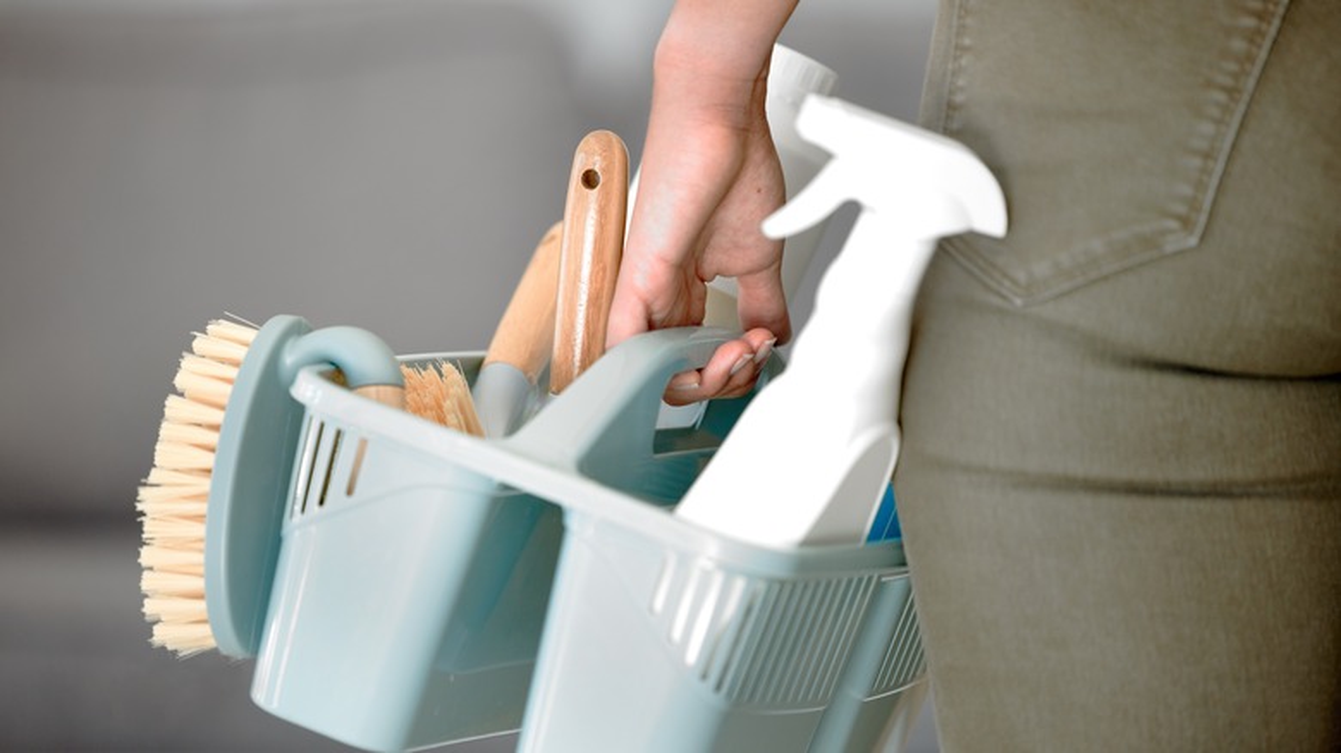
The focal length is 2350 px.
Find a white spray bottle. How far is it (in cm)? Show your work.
Location: (848, 334)
Edges: (772, 544), (917, 128)
Apparent span = √((917 − 772)² + (544 − 128)²) = 441 px
Actual span ≈ 19.6 cm
Depth = focal length × actual span / apparent span = 2350 × 19.6 / 441 = 104.4 cm
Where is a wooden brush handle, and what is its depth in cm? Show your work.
Location: (588, 255)
Edges: (557, 392), (609, 131)
Apparent span = √((609 − 557)² + (392 − 131)²) = 266 px
Actual span ≈ 14.5 cm
Depth = focal length × actual span / apparent span = 2350 × 14.5 / 266 = 128.1 cm
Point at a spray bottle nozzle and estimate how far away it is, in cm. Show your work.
Location: (891, 176)
Edges: (796, 129), (1004, 202)
Apparent span = √((1004 − 796)² + (202 − 129)²) = 220 px
Actual span ≈ 9.5 cm
Depth = focal length × actual span / apparent span = 2350 × 9.5 / 220 = 101.5 cm
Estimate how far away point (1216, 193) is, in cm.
95.1
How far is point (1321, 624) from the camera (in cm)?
98.8
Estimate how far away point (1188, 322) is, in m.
0.957
